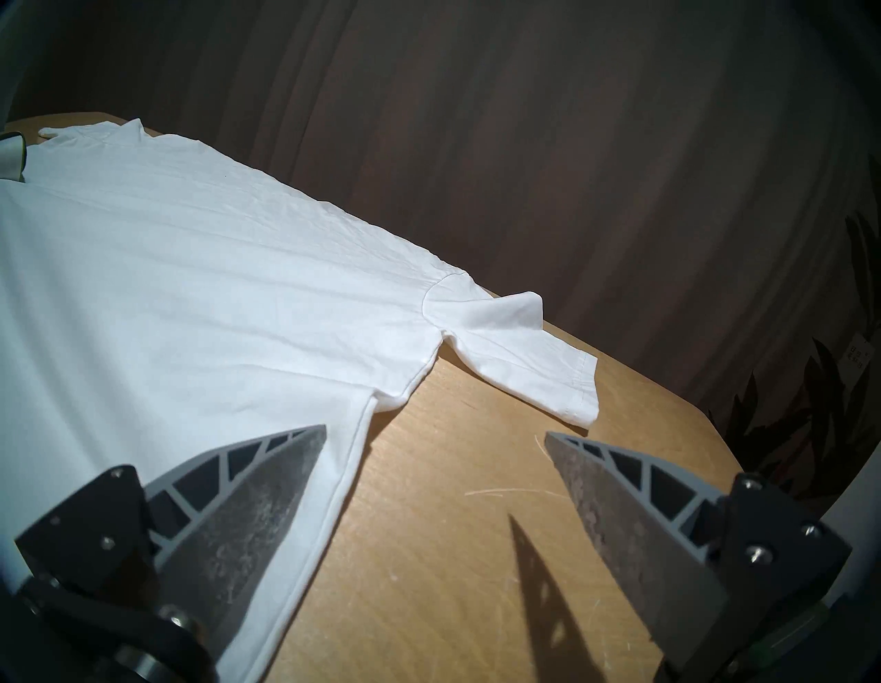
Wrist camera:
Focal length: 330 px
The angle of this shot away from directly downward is 64 degrees.
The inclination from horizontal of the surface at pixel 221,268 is 1 degree.
